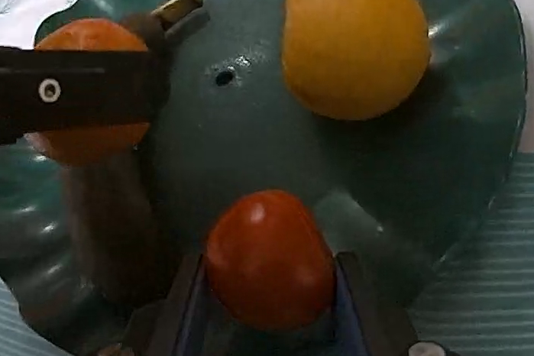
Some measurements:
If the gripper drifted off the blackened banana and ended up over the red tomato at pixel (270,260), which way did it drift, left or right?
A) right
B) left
A
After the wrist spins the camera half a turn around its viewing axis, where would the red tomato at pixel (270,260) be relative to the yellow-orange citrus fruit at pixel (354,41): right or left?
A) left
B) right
B
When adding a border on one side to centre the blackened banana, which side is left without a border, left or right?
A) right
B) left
A
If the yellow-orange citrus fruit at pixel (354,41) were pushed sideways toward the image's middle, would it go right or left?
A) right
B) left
B
